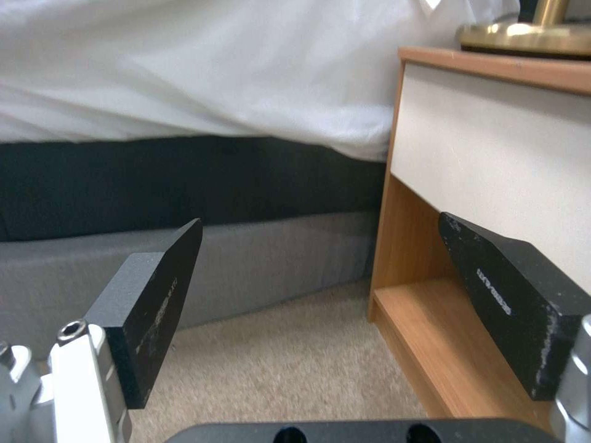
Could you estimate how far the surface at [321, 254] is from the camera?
25.8 inches.
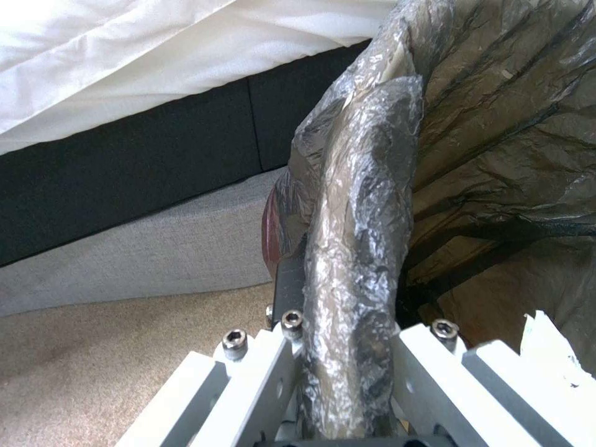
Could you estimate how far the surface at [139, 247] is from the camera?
19.2 inches.
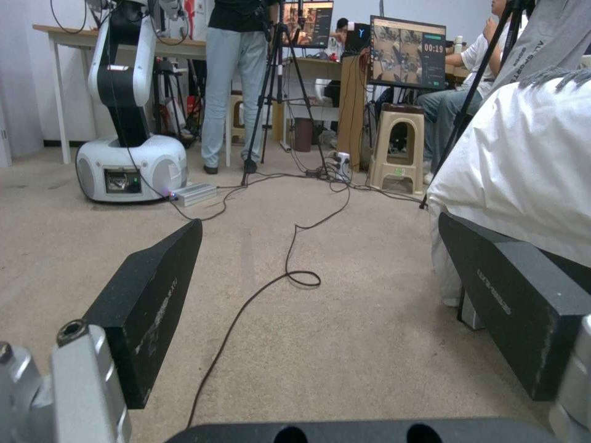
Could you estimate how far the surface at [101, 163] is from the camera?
56.6 inches.
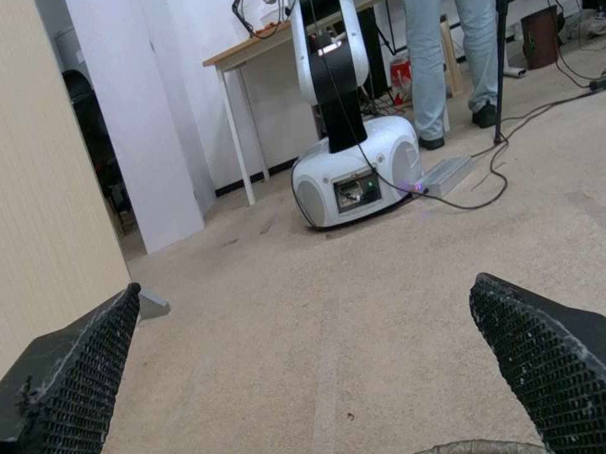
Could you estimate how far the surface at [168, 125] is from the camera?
89.3 inches.
